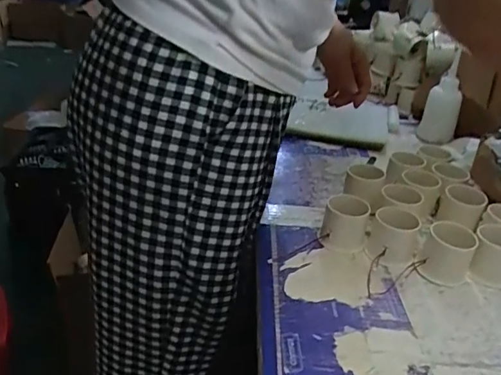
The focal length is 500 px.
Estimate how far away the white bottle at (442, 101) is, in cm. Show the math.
Endpoints: (461, 48), (428, 142)
Real span ≈ 17.3 cm
Apparent span = √((461 - 428)² + (142 - 48)²) = 100 px
Depth = focal length · real span / apparent span = 500 · 17.3 / 100 = 86.5 cm
